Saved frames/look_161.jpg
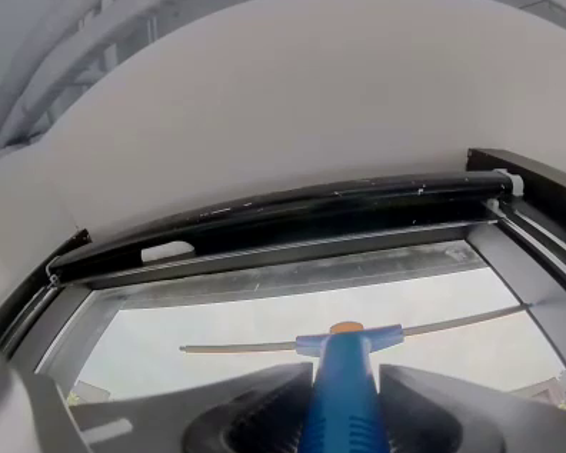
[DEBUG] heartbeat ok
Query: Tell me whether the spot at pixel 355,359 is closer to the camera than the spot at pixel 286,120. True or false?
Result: true
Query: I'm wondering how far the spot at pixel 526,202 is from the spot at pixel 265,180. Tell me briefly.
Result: About 36.5cm apart.
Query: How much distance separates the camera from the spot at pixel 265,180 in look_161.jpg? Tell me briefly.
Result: 36.5cm or so.
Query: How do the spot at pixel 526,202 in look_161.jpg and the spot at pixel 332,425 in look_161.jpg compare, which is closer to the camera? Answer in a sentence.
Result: It looks like the spot at pixel 332,425 in look_161.jpg is nearer.
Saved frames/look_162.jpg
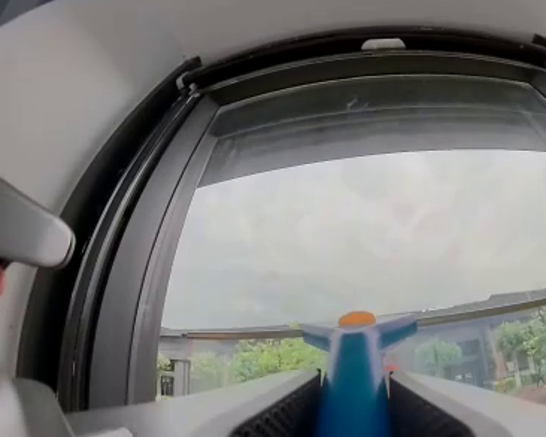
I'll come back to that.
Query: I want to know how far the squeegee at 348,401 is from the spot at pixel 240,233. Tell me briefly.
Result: Close to 31.5cm.
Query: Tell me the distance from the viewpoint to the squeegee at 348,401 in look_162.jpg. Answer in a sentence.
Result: That's 7.0cm.
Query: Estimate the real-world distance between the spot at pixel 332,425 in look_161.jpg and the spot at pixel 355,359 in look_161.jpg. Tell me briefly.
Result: Just about 3.7cm.
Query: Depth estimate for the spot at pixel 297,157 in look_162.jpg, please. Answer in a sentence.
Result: I'd estimate 39.8cm.
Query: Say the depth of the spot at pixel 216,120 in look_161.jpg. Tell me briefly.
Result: About 33.1cm.
